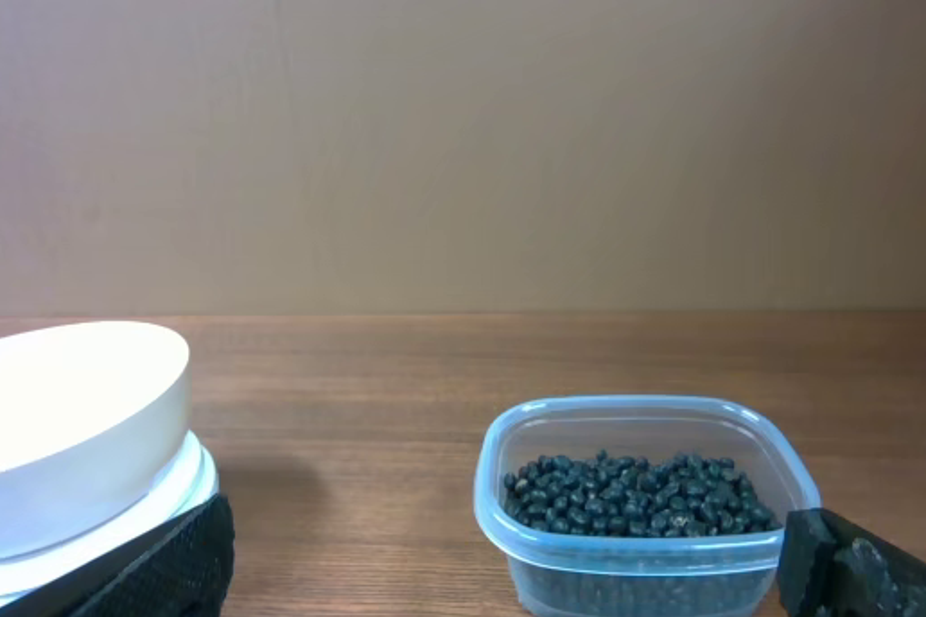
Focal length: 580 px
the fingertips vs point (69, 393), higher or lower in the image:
lower
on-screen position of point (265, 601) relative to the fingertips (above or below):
below
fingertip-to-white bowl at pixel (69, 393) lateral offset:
11.7 inches to the left
